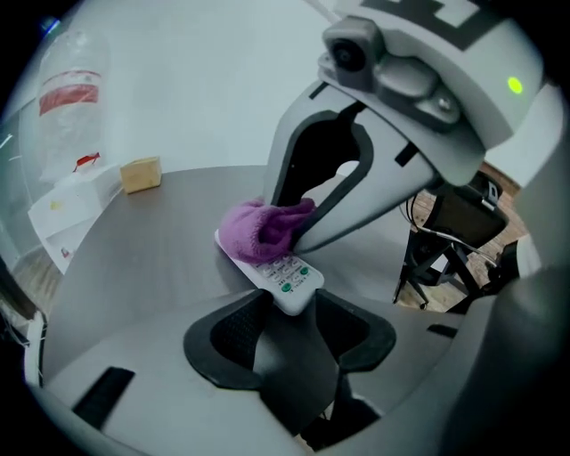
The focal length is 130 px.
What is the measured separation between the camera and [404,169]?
6.1 centimetres

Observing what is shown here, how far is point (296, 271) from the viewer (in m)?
0.101

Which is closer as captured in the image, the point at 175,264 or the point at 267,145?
the point at 175,264

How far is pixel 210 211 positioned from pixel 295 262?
0.196m

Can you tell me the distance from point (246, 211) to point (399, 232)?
0.331m

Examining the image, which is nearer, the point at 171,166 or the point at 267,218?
the point at 267,218

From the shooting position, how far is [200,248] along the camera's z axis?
0.149 meters

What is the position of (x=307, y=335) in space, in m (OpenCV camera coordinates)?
(0.016, 0.085, 0.086)

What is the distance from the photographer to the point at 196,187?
1.083ft

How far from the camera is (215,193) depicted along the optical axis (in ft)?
0.992

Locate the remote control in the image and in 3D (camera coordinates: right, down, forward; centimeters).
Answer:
[278, 270], at (-0.7, 3.7, 10.7)

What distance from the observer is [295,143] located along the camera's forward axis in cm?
9.8

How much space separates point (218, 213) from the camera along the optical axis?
22.5 cm

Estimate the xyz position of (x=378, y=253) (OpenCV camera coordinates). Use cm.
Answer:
(14.2, 4.4, 18.5)

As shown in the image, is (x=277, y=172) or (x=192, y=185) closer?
(x=277, y=172)

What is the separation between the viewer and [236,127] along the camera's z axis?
0.580 meters

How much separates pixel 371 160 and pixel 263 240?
9.1cm

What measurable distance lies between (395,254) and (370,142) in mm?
203
